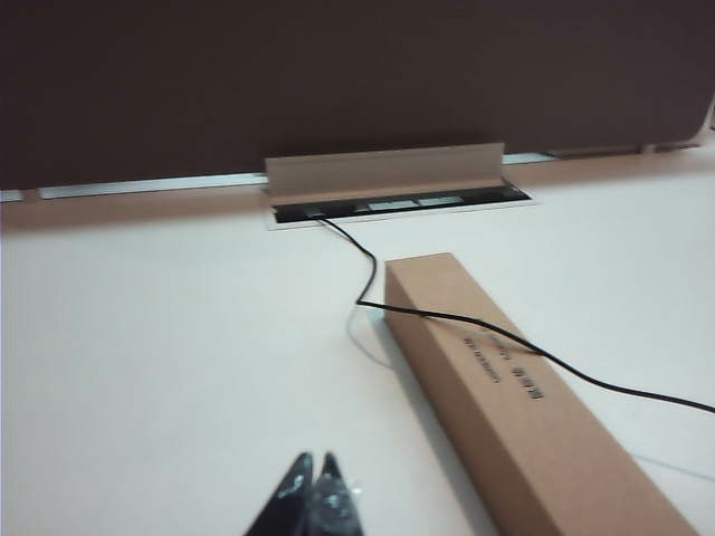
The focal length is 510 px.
Query: What's the depth to point [200, 433]?
Result: 37.5 cm.
Query: What's the depth to the raised lid at [385, 179]?
Result: 78.0 cm.
Query: What's the depth to the box at [503, 402]?
Result: 31.9 cm.
